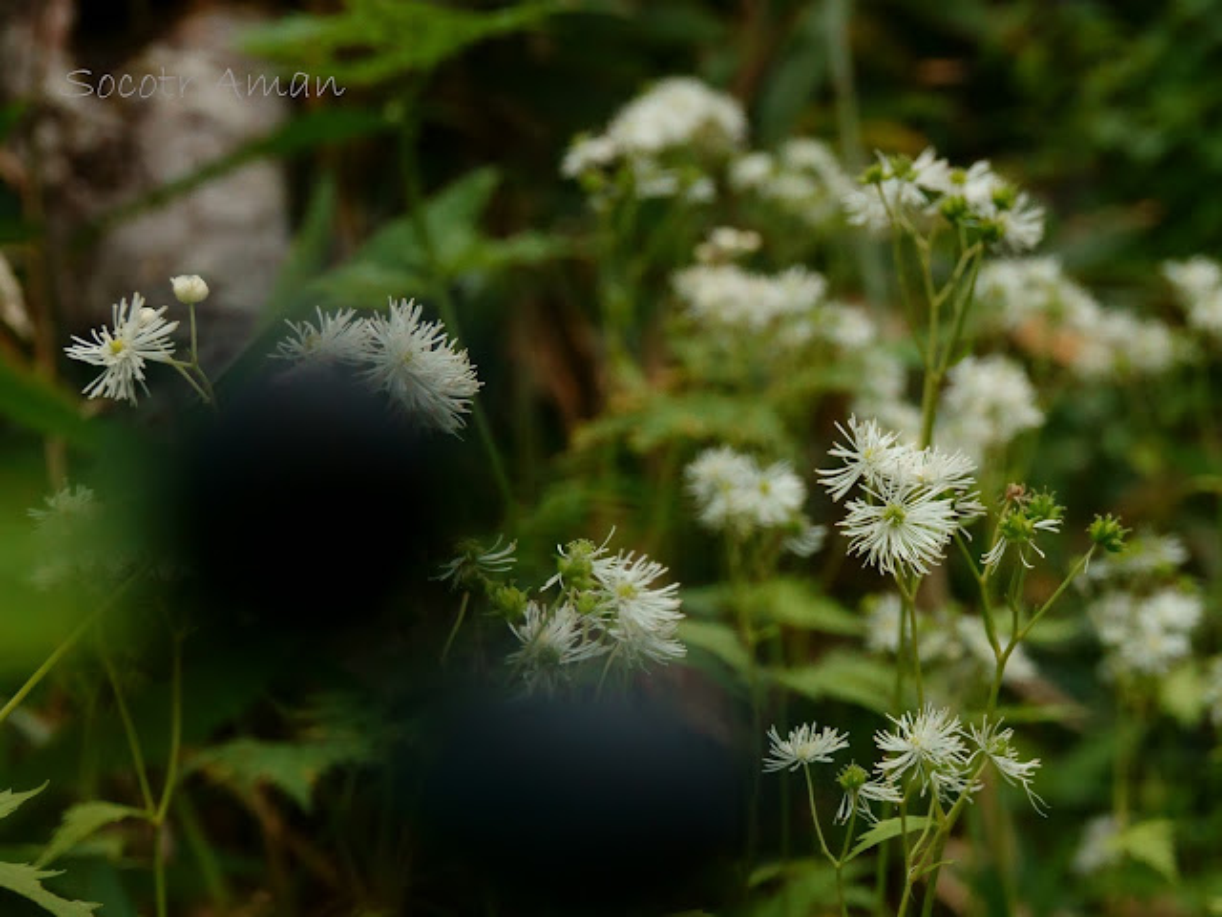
Q: Along whichever side is longest, how long is the white flower cluster at pixel (x=909, y=759) (centimetres)?
A: approximately 3.7 cm
Q: In three-dimensional space, how far apart are the serrated leaf at pixel (x=277, y=765) and the white flower cluster at pixel (x=909, y=759) (centimetres)?
A: approximately 12.1 cm
Q: What's the distance to the white flower cluster at pixel (x=909, y=759) from the camera position (centimetres)?
A: approximately 25.3 cm
Q: How far from the camera would you say the serrated leaf at pixel (x=277, y=765) is (centimetres)?
A: approximately 32.4 cm
